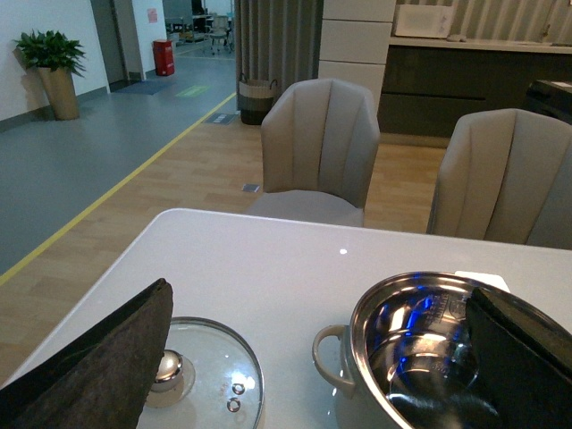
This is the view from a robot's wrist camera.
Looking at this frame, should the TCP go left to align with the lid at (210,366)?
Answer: Yep.
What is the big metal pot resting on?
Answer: The pot is resting on a white table.
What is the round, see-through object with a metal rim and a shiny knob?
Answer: A glass lid
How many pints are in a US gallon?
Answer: 8 pints
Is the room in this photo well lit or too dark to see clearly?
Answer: The room is well lit and easy to see.
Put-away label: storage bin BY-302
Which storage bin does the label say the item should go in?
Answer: BY-302
